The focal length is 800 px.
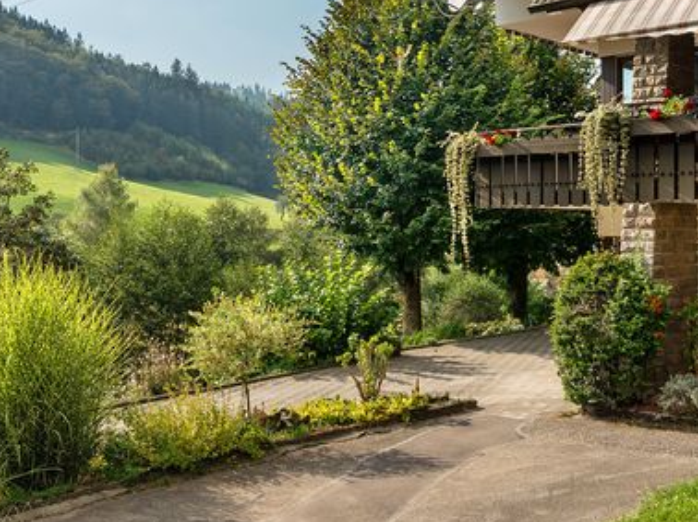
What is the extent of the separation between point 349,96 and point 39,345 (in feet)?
54.3

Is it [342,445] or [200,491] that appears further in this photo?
[342,445]

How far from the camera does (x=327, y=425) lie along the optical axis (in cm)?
1226

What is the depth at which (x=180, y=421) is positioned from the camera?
34.9ft

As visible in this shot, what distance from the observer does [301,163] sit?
25.4 m

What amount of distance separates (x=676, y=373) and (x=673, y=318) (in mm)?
971

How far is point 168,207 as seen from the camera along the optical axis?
2820cm

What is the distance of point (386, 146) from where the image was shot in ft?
74.7

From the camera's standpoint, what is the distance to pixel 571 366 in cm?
1289

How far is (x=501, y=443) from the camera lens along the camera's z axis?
1147cm

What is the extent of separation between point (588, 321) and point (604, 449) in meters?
2.47

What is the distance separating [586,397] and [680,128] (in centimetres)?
454

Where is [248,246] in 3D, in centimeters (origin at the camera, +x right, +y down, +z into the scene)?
(-427, -68, 3528)

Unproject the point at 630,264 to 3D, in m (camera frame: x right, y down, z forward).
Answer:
(4.58, 0.06, 12.73)

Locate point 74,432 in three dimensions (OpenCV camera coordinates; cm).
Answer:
(-313, 197, 967)

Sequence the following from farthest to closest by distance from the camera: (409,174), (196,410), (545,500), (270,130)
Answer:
(270,130), (409,174), (196,410), (545,500)

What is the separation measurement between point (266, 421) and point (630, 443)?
5.20 meters

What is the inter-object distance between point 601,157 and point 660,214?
1533mm

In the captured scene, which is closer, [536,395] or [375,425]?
[375,425]

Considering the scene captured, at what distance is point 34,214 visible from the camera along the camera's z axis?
24245 mm

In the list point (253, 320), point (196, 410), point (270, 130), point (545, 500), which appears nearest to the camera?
point (545, 500)

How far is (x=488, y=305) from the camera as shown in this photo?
95.3 feet

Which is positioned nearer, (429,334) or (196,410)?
(196,410)
